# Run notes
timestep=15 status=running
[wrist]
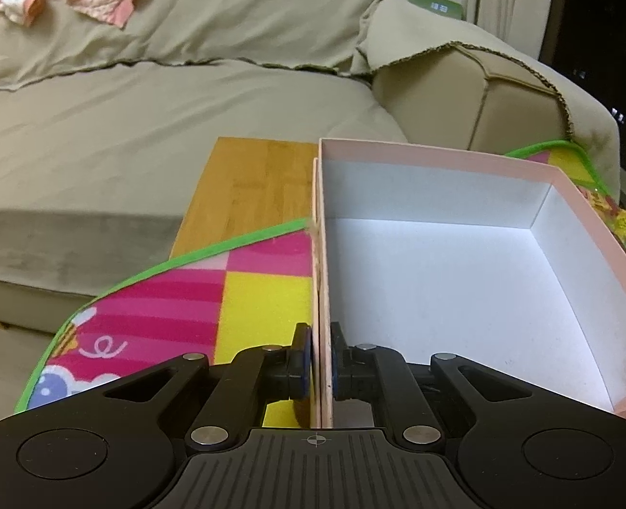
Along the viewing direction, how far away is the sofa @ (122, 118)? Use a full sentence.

Measured from the camera, the sofa @ (122, 118) is 53.0 centimeters away.

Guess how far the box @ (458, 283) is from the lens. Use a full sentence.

Relative to the camera, the box @ (458, 283) sits at a depth of 22.1 centimeters.

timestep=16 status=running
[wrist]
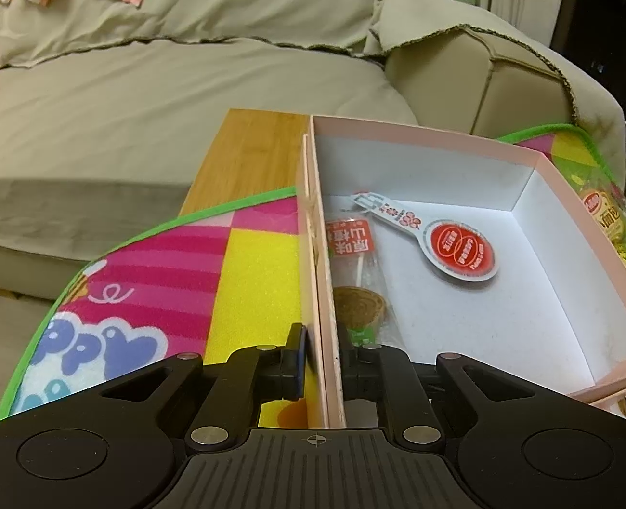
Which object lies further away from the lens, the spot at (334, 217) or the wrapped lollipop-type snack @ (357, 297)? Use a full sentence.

Between the spot at (334, 217) and the wrapped lollipop-type snack @ (357, 297), the one lying at greater depth is the spot at (334, 217).

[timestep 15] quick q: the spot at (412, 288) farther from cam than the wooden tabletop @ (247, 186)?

No.

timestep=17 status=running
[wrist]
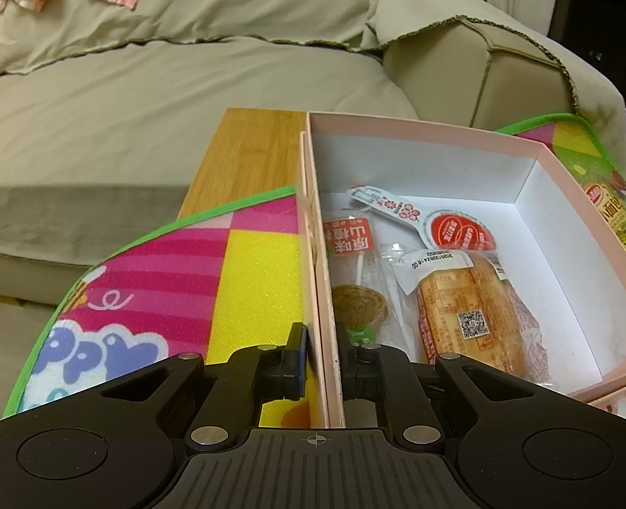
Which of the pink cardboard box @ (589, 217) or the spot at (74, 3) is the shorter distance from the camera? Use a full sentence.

Comparing the pink cardboard box @ (589, 217) and the spot at (74, 3), the smaller distance from the camera belongs to the pink cardboard box @ (589, 217).

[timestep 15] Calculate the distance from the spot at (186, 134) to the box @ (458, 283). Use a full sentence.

In the real scene, the spot at (186, 134) and the box @ (458, 283) are separated by 45.3 centimeters, point to point.

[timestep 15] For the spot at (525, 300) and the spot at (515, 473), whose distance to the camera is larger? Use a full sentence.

Of the spot at (525, 300) and the spot at (515, 473), the one sitting further away is the spot at (525, 300).

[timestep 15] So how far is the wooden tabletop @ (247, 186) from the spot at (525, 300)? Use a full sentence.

Taking depth into account, the wooden tabletop @ (247, 186) and the spot at (525, 300) are 24.3 centimeters apart.

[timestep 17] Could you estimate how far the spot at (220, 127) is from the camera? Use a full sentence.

Seen from the camera, the spot at (220, 127) lies at a depth of 35.0 centimeters.

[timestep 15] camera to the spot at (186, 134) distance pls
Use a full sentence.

From where the picture was taken, the spot at (186, 134) is about 50.7 centimeters away.

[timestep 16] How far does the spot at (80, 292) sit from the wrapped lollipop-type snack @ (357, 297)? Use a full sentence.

The distance from the wrapped lollipop-type snack @ (357, 297) to the spot at (80, 292) is 16.7 centimeters.

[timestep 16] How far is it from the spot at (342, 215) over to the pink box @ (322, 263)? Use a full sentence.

The distance of the spot at (342, 215) from the pink box @ (322, 263) is about 12.0 centimeters.

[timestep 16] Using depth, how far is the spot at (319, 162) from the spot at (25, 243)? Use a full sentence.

Measured point to point, the spot at (319, 162) and the spot at (25, 243) are 58.8 centimeters apart.

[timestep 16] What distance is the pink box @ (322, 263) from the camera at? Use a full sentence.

The range from the camera to the pink box @ (322, 263) is 13.7 centimeters.

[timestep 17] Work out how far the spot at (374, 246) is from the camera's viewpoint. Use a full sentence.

The picture puts the spot at (374, 246) at a depth of 21.3 centimeters.

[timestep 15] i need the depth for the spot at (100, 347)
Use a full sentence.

Along the camera's viewing axis, the spot at (100, 347) is 16.8 centimeters out.

